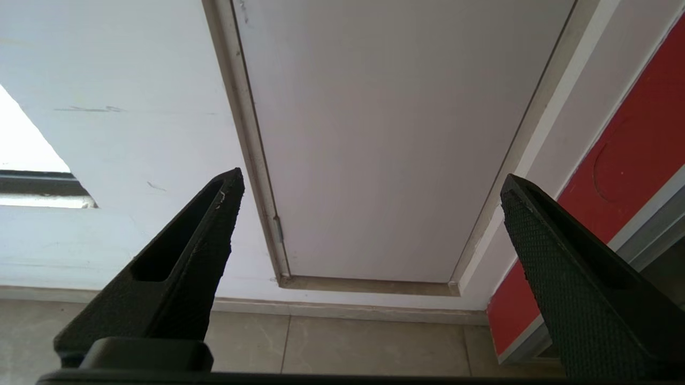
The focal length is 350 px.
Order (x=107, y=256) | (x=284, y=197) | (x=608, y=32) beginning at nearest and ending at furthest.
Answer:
(x=608, y=32)
(x=284, y=197)
(x=107, y=256)

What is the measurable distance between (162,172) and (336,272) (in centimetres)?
56.9

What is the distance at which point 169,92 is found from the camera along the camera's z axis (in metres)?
0.610

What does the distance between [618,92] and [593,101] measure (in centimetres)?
3.5

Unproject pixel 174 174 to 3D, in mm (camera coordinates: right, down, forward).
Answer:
(-368, -41, 753)

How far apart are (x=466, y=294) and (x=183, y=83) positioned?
944 millimetres

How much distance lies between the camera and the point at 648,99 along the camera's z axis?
1.689 ft

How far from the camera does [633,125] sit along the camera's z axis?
1.771 feet

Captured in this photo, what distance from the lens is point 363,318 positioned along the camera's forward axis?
1185 mm

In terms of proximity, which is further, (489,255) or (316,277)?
(316,277)

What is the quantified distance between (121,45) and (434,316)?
1.112m

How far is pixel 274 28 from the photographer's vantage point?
0.551 m

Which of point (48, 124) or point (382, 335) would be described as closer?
point (48, 124)

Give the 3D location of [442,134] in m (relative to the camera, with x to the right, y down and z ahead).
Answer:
(0.193, -0.114, 0.680)

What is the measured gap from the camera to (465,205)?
32.51 inches

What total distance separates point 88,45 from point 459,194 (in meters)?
0.760

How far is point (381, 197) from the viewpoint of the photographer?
0.816 m

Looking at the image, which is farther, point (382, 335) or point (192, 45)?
point (382, 335)

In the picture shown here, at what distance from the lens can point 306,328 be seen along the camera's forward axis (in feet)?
3.849

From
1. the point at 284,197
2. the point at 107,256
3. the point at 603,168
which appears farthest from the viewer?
the point at 107,256

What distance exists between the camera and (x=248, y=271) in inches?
40.73

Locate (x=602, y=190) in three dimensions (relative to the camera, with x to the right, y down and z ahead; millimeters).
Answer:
(452, -3, 600)

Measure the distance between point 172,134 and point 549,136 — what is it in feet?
2.332
